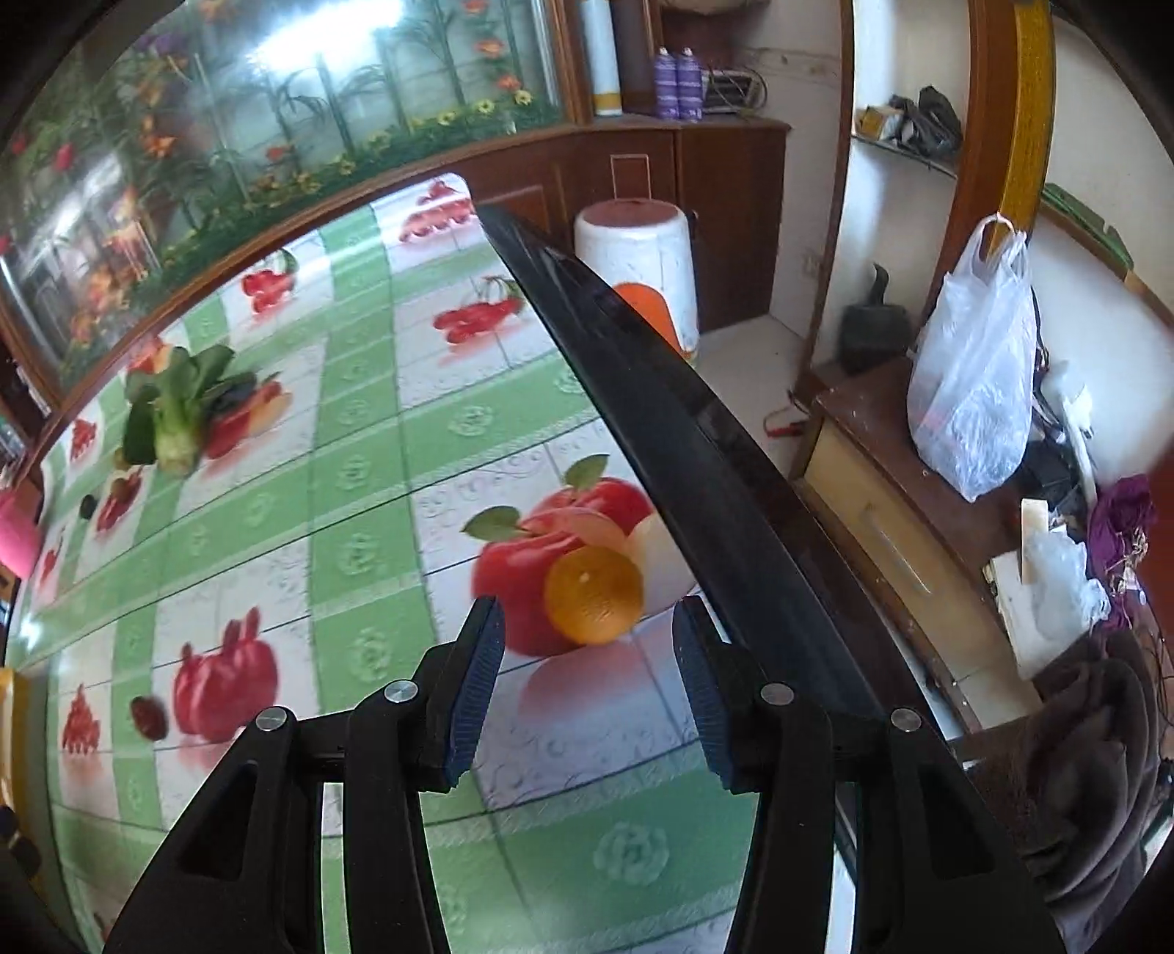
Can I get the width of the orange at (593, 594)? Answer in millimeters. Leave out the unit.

31

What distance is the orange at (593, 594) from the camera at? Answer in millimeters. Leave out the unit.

133

